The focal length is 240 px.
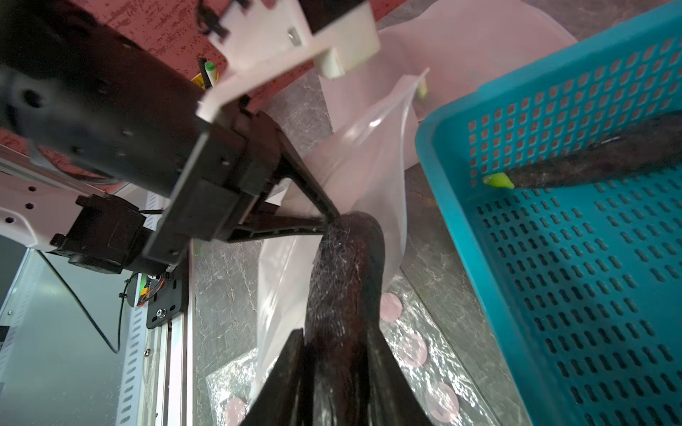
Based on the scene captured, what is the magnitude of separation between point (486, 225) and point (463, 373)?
0.133 meters

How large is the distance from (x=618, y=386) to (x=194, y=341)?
43.1cm

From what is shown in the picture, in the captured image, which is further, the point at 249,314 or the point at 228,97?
the point at 249,314

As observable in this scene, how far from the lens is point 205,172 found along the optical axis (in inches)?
3.58

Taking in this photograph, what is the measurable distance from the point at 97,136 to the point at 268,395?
110 millimetres

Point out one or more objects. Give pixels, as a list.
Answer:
- frosted zip-top bag [373,155]
- dark eggplant [346,280]

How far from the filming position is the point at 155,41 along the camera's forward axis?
443mm

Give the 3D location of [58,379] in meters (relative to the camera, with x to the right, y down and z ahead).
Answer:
(-0.459, 0.264, 0.395)

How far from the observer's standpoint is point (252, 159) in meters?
0.097

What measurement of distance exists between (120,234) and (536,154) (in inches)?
19.57

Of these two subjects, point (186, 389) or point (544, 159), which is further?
point (186, 389)

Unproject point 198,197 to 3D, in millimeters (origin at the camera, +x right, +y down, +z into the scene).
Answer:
(-55, -4, 95)

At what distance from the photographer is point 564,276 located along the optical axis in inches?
8.20

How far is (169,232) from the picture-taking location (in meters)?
0.098

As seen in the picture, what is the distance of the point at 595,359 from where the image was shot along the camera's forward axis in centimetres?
18.1

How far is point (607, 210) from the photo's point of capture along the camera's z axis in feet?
0.706

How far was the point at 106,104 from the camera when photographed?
0.093m

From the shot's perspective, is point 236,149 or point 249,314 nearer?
point 236,149
